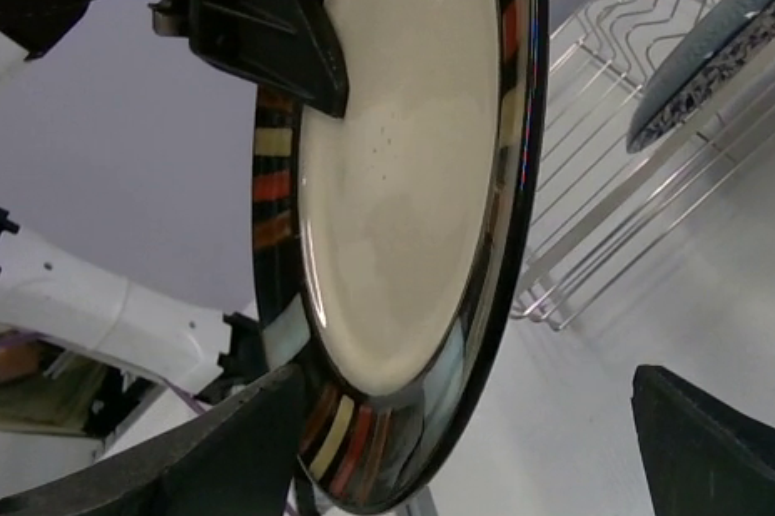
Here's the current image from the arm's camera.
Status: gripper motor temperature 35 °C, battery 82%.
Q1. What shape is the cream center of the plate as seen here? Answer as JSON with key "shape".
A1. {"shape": "oval"}

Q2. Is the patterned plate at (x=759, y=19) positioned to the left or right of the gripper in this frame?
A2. right

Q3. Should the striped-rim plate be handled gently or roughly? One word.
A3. Gently

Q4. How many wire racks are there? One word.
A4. One

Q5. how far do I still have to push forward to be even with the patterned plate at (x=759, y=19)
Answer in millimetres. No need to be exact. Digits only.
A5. 252

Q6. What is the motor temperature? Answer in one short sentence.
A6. The gripper motor temperature is 35 °C.

